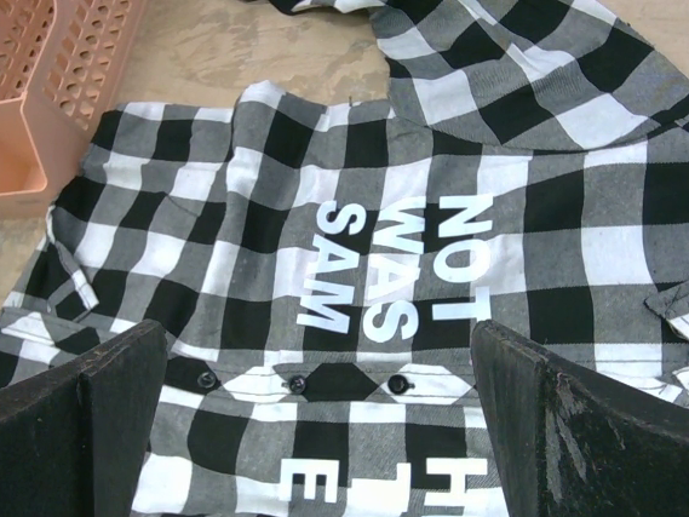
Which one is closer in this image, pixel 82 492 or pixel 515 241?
pixel 82 492

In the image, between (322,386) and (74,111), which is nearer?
(322,386)

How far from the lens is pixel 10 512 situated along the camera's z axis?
72 millimetres

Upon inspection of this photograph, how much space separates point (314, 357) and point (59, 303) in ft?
0.782

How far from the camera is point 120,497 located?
11.2 centimetres

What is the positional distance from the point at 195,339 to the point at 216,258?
0.201ft

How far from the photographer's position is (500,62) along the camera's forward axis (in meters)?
0.406

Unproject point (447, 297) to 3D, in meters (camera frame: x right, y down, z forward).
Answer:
(0.066, 0.025, 0.344)

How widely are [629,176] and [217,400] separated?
0.979 ft

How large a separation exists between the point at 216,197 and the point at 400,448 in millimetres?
251

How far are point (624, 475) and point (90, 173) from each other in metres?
0.500

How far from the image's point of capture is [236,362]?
36.7cm

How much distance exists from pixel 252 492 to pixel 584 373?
271 millimetres

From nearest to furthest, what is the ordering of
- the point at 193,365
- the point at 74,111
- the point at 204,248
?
the point at 193,365, the point at 204,248, the point at 74,111

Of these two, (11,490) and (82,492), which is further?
(82,492)

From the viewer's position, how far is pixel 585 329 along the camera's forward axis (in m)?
0.312

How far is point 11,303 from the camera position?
0.442 metres

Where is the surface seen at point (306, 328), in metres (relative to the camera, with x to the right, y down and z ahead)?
(-0.026, 0.047, 0.352)

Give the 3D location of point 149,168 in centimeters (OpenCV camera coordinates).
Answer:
(-17.4, -8.0, 46.5)

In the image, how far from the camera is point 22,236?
49.0cm

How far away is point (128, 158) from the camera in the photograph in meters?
0.480

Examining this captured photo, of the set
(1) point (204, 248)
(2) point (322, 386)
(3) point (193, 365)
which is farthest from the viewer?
(1) point (204, 248)

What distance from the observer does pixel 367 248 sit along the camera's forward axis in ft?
1.253
